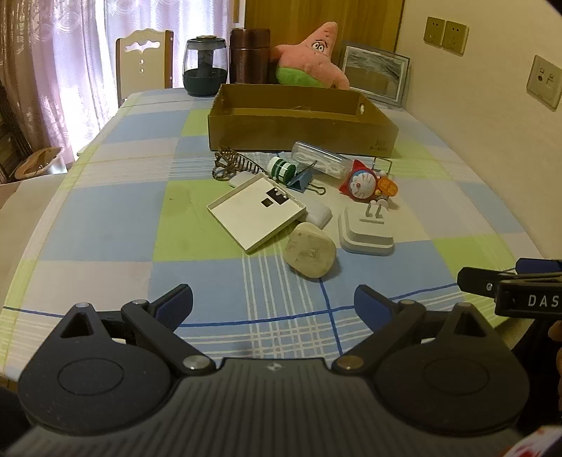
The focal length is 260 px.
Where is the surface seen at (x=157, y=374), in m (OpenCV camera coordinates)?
(-0.029, 0.037, 0.052)

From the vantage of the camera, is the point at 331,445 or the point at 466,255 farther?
the point at 466,255

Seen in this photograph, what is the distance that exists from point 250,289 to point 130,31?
1.64m

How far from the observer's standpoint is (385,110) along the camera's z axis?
684mm

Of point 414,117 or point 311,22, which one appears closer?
point 311,22

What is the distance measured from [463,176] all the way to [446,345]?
1.811 ft

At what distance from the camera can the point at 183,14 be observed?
109.3cm

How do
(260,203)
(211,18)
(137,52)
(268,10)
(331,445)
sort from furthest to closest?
(211,18) > (137,52) > (268,10) > (260,203) > (331,445)

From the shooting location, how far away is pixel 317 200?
334 millimetres

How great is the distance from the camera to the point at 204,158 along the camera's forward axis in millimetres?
415

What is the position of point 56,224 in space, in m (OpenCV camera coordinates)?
(-0.310, 0.001, 0.278)

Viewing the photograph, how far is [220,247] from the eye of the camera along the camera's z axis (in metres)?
0.28

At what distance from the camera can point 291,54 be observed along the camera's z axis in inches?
23.94

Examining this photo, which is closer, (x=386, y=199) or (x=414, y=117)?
(x=386, y=199)

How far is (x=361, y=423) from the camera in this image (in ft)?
0.13

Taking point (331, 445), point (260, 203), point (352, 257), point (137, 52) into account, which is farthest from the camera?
point (137, 52)

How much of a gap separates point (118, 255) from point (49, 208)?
188mm

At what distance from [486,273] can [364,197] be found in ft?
0.73

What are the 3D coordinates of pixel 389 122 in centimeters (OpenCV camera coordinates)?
(22.4, -19.5, 44.8)

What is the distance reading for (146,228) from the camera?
0.29 meters

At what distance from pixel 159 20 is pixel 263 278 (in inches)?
62.77

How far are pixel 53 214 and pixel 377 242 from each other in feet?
1.47

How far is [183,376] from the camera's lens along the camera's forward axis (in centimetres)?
5.6
